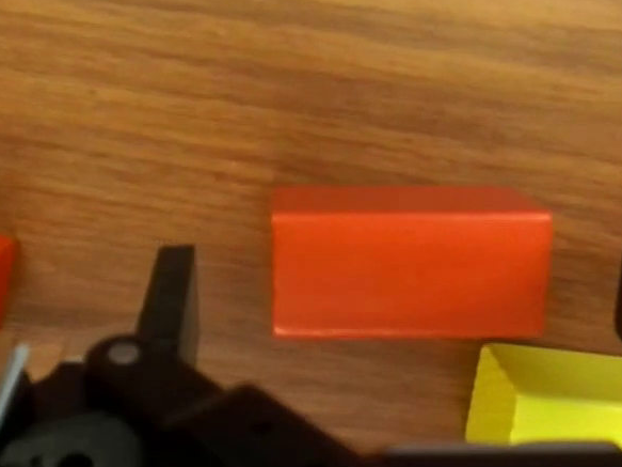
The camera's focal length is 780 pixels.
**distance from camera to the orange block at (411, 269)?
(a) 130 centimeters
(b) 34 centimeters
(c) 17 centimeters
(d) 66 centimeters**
c

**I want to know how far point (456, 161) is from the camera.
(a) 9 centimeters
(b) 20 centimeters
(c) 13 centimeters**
b

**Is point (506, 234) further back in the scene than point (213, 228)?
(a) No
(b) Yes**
a

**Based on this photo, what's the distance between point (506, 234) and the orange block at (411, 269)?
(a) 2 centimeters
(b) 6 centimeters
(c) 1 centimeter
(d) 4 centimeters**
a

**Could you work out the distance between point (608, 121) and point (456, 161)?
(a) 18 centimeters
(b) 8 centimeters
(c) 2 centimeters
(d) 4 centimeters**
d

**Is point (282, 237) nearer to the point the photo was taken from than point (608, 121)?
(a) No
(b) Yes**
b

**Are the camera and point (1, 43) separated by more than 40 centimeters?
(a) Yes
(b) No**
b

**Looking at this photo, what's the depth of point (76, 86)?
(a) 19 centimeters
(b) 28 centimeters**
a

